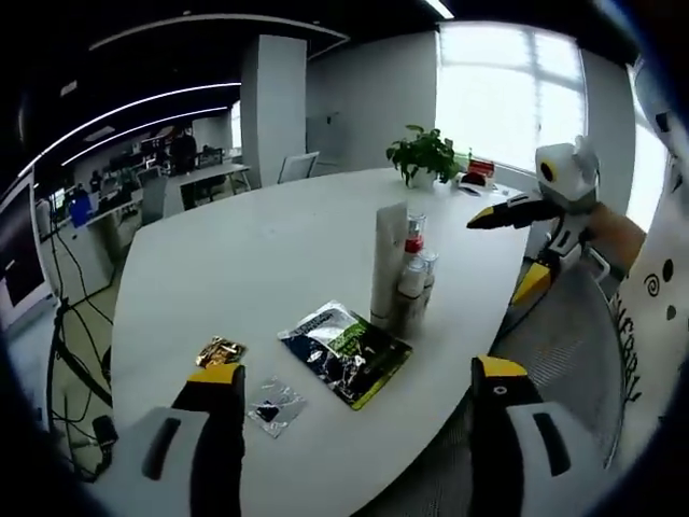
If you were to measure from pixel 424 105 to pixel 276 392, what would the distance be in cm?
286.8

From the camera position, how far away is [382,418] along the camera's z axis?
0.678 ft

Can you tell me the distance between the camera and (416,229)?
11.28 inches

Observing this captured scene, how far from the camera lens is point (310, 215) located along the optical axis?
739 mm

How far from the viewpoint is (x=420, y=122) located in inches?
88.37

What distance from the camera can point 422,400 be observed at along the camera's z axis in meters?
0.223

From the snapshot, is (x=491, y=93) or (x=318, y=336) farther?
(x=491, y=93)

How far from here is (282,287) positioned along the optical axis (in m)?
0.411

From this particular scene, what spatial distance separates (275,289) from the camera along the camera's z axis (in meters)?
0.404

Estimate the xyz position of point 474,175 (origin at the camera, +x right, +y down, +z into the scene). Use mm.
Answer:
(886, -594, 1375)

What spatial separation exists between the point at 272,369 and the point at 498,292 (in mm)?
432

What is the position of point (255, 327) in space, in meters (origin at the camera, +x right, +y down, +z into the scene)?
(-0.147, 0.108, 0.321)

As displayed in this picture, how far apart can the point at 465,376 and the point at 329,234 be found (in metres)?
0.476

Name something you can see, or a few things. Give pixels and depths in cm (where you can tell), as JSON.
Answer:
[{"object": "counter", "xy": [215, 269], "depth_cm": 45.6}, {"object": "clear sachet", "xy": [276, 405]}]

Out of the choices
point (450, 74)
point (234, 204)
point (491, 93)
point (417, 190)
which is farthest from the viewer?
point (450, 74)

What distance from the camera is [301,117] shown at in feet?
8.577

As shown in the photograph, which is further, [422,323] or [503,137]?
[503,137]

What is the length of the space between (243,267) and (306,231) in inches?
8.78
